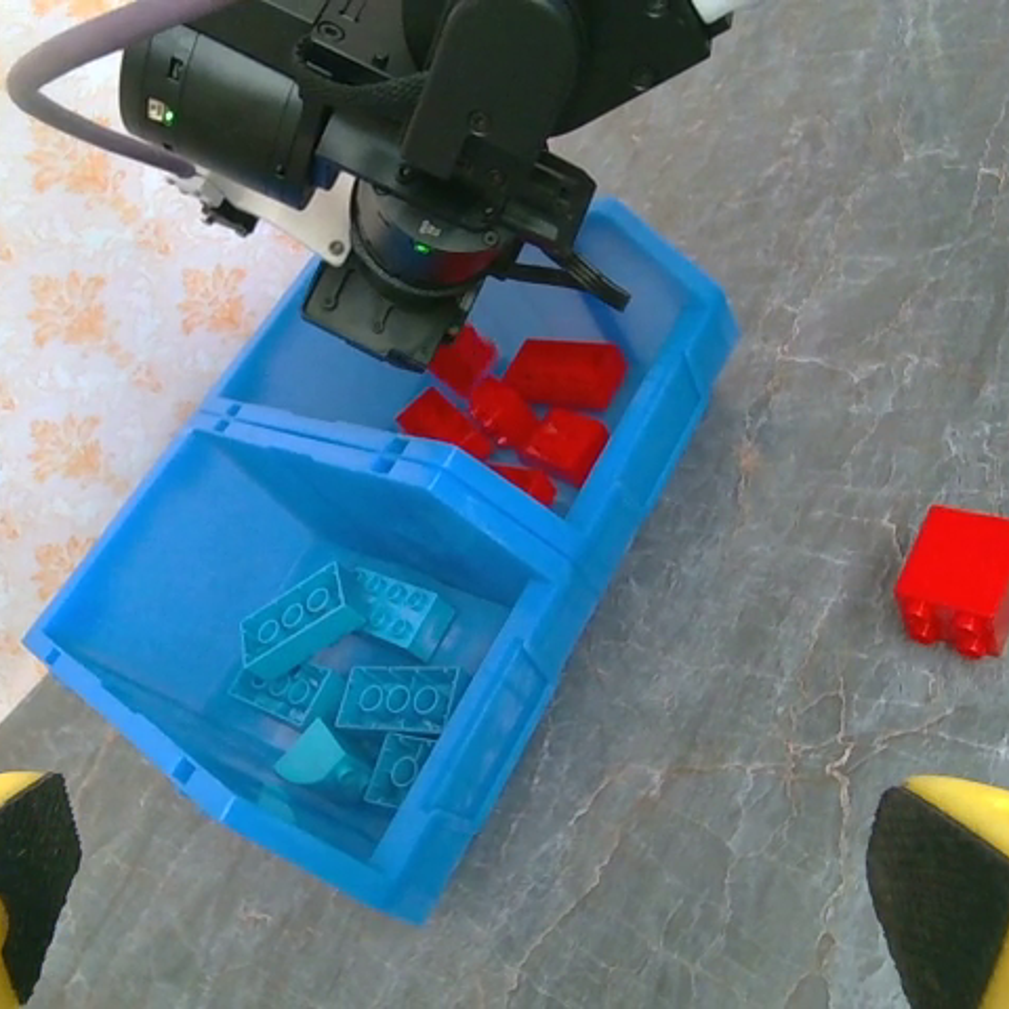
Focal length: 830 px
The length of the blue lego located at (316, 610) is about 70 mm.
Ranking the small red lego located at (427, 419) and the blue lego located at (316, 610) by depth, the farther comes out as the small red lego.
